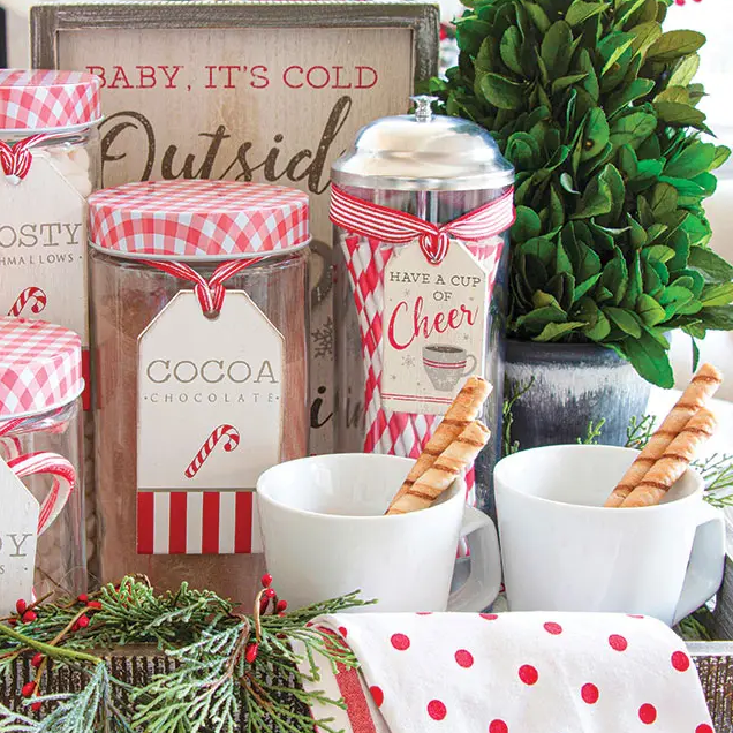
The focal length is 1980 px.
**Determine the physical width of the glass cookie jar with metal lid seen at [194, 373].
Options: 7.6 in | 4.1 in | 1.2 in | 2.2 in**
4.1 in

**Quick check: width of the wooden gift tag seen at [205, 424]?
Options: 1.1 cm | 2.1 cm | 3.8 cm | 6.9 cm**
6.9 cm

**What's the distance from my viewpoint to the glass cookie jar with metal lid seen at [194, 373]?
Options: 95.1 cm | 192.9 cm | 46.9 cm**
95.1 cm

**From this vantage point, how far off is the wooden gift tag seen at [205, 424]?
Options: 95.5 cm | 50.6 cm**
95.5 cm

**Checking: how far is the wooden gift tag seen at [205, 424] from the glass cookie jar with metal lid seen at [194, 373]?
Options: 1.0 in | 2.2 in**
1.0 in

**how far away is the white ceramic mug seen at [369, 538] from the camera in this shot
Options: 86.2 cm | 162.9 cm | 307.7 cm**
86.2 cm

